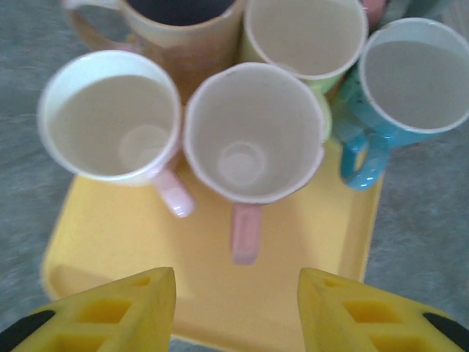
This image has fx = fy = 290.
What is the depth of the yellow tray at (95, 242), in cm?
25.3
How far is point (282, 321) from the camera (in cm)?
25.3
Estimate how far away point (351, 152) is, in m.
0.253
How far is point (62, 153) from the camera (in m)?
0.167
